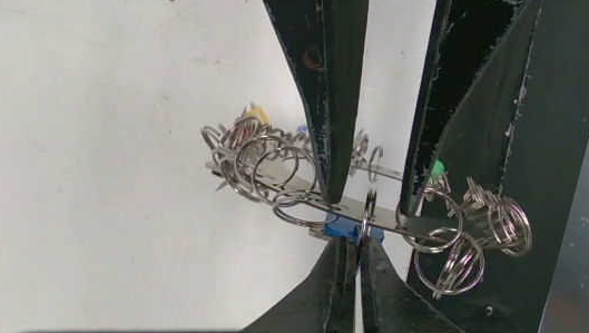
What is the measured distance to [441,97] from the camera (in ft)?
0.363

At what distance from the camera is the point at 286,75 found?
1.326 ft

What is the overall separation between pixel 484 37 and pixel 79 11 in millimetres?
398

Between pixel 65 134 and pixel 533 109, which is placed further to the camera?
pixel 65 134

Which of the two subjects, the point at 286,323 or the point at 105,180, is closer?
the point at 286,323

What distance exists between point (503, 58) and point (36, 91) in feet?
1.266

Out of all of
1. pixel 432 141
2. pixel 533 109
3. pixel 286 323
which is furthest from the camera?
pixel 533 109

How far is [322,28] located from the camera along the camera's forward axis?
11.0 centimetres

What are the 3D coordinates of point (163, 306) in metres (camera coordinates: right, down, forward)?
(-0.113, 0.124, 0.440)

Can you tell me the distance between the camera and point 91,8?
1.376 feet

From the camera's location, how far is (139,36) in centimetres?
41.7

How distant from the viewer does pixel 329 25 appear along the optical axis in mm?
111

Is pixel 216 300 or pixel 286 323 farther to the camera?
pixel 216 300

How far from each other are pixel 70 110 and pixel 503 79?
0.359 meters

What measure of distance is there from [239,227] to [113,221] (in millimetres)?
109

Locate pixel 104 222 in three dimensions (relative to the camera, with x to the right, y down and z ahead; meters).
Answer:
(-0.160, 0.048, 0.439)

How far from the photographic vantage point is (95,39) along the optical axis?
422mm

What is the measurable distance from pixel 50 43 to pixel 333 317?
1.367ft

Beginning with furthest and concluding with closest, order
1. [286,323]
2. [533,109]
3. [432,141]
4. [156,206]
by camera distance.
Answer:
1. [156,206]
2. [533,109]
3. [432,141]
4. [286,323]

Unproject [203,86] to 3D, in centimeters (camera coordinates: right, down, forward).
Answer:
(-7.3, -6.5, 41.5)

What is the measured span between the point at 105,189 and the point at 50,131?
0.065 metres

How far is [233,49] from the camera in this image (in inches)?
16.07

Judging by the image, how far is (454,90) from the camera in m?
0.108
